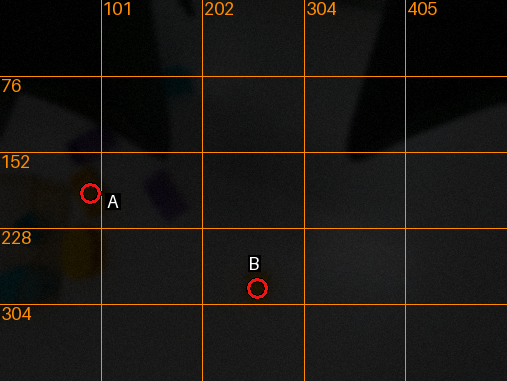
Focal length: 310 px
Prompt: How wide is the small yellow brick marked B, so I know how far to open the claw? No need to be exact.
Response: 24 mm.

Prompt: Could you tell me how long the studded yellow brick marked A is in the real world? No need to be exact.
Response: 65 mm.

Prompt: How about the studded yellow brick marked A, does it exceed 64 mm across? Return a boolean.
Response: False

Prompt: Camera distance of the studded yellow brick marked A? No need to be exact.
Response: 393 mm.

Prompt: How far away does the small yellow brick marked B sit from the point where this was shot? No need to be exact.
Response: 335 mm.

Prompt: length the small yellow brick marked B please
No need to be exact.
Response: 35 mm.

